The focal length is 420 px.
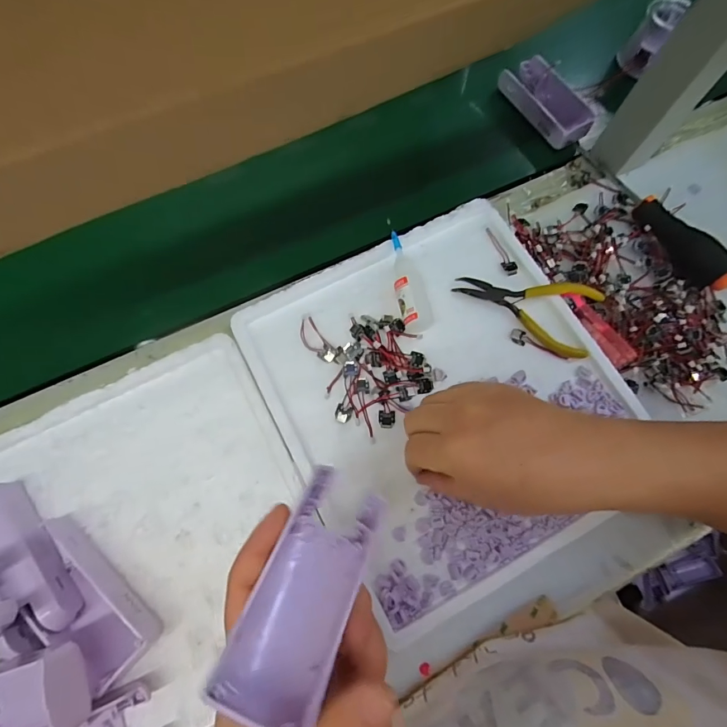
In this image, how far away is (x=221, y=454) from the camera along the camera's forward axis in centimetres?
32.1

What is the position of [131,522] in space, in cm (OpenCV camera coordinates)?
(-16.8, 11.5, 30.8)

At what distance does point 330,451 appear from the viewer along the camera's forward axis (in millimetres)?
322

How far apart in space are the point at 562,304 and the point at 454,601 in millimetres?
243

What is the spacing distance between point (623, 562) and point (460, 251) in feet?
0.902

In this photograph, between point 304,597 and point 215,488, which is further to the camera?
point 215,488

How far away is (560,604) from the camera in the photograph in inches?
12.23

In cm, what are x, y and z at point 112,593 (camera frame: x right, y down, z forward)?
(-16.1, 14.8, 27.2)

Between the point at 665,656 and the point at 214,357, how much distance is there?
1.151 feet

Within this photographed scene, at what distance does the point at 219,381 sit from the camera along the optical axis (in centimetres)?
33.7

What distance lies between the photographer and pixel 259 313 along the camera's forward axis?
13.77 inches

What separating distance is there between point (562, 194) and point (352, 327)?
0.835 feet

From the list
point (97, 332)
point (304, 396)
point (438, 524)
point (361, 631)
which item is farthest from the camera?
point (97, 332)

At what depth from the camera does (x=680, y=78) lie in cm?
33.0

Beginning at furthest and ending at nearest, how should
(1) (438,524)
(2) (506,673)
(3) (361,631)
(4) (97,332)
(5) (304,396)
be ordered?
(4) (97,332) → (5) (304,396) → (1) (438,524) → (2) (506,673) → (3) (361,631)

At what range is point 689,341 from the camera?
1.149 ft

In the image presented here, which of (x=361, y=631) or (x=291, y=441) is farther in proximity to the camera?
(x=291, y=441)

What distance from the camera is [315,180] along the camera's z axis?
420mm

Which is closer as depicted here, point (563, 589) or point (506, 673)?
point (506, 673)

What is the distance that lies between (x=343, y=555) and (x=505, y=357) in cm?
20.6

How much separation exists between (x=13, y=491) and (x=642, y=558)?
46.2cm

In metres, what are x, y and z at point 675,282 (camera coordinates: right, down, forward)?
(0.277, -0.072, 0.376)

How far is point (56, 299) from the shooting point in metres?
0.417
